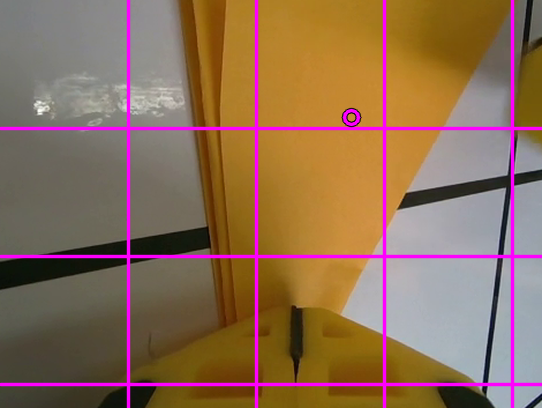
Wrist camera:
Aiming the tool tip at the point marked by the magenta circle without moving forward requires 0.011 m right and 0.038 m up.
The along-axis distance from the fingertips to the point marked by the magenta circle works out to 0.022 m.
